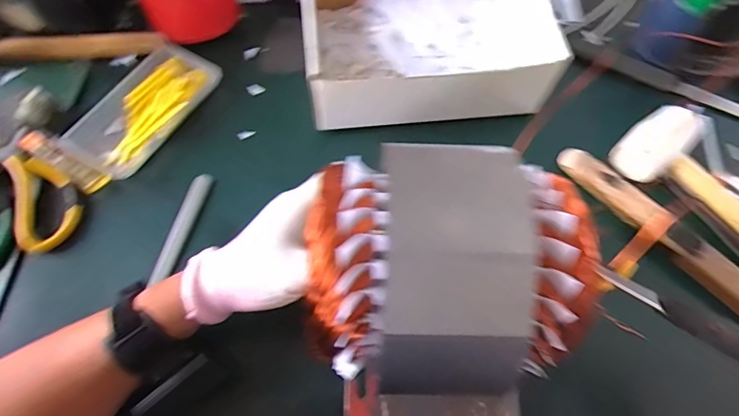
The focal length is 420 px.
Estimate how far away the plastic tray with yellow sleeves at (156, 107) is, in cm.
45.2
